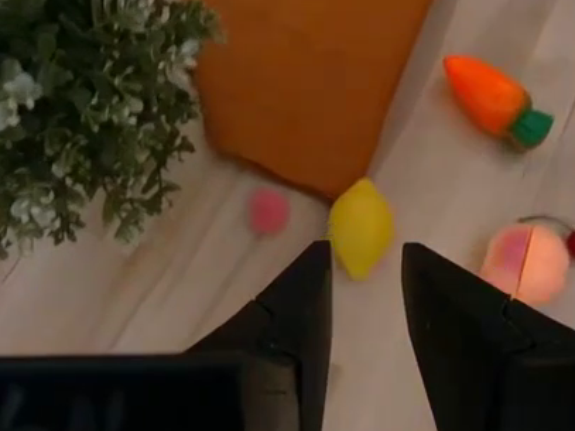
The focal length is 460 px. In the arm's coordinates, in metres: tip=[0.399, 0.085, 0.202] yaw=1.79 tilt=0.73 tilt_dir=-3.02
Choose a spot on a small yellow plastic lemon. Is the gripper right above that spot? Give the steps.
Small yellow plastic lemon: at (360, 225)
Going straight down, the gripper lands at: (317, 332)
Offset right in the image: about 0.024 m
Offset up in the image: about 0.062 m
Image right, in the arm's axes = (cos(yaw), sin(yaw)) = (cos(1.79), sin(1.79)) = (-0.217, 0.976)
Image up, in the arm's axes = (-sin(yaw), cos(yaw)) = (-0.976, -0.217)
Move = offset right * image right + offset up * image up = 0.024 * (-0.217, 0.976) + 0.062 * (-0.976, -0.217) = (-0.066, 0.010) m
New position = tip + move = (0.399, 0.085) + (-0.066, 0.010) = (0.333, 0.095) m
Length of the move = sqrt((-0.066)^2 + 0.010^2) = 0.067 m
Lined up (within 0.02 m)? 0.067 >= 0.02, so no
